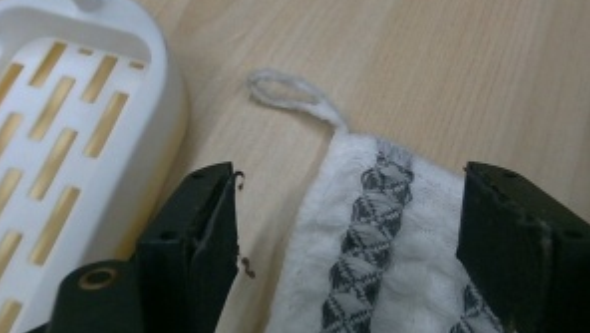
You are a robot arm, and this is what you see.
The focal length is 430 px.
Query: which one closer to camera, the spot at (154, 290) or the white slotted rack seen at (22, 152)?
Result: spot at (154, 290)
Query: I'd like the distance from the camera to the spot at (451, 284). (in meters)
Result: 0.119
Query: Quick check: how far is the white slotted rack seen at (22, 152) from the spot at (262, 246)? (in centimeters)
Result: 7.3
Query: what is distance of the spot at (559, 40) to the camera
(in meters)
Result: 0.148
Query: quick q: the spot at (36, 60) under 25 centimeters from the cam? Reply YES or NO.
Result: YES
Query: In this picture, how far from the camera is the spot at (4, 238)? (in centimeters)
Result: 11.8
